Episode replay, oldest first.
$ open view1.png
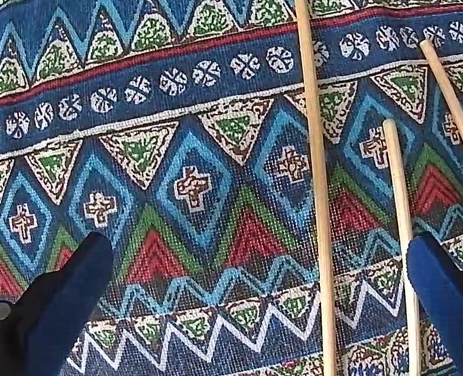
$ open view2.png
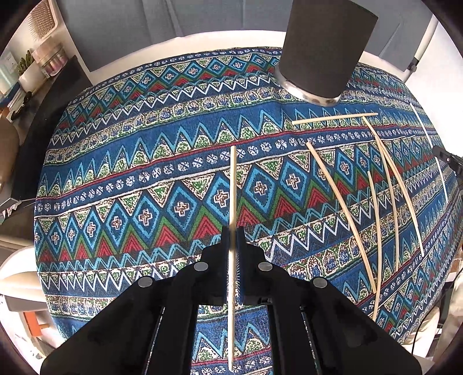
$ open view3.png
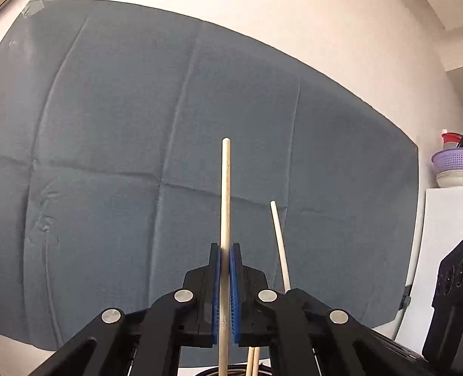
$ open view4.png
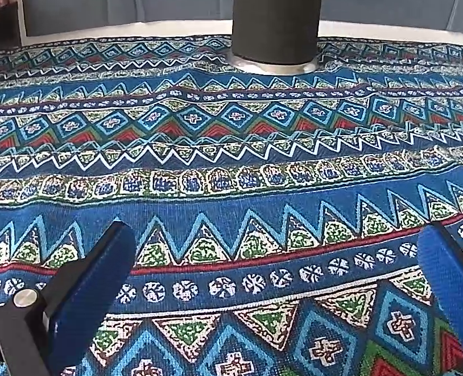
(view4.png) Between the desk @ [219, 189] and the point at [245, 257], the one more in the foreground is the point at [245, 257].
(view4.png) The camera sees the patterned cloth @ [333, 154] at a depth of 25.2 centimetres.
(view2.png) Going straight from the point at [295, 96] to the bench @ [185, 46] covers 29.8 centimetres.
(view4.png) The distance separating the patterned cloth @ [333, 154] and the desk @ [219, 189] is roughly 9.3 centimetres.
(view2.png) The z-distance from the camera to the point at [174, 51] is 30.9 centimetres.
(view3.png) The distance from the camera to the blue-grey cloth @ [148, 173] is 30.0 centimetres.
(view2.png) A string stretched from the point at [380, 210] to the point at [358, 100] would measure 19.9 centimetres.
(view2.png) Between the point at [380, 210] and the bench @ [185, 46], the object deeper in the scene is the bench @ [185, 46].
